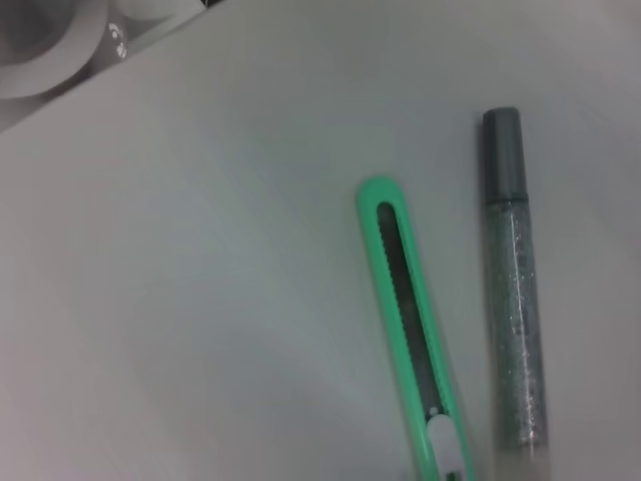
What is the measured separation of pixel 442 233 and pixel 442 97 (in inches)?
1.89

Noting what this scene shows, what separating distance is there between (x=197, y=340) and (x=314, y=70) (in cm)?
9.6

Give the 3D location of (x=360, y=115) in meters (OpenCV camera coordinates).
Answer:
(0.011, -0.042, 0.204)

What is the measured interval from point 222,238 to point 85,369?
0.177ft

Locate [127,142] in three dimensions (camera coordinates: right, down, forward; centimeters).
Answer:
(-6.1, -3.1, 18.8)

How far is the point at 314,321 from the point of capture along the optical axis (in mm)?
189

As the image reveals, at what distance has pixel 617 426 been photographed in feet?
0.661

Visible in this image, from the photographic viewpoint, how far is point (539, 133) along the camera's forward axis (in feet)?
0.705

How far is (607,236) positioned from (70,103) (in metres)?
0.182

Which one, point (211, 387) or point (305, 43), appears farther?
point (305, 43)

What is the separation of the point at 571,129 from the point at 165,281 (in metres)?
0.149

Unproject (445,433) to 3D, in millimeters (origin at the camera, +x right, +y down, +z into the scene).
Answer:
(36, 59, 187)

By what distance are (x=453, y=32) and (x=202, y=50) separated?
0.087m

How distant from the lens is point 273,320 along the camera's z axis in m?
0.187

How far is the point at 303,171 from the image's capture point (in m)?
0.197

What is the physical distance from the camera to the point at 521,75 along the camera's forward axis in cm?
21.7

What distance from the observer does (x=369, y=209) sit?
0.642ft

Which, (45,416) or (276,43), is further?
(276,43)

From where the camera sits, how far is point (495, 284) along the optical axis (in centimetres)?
19.5

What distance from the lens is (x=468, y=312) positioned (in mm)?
199

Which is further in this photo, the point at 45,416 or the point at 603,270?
the point at 603,270
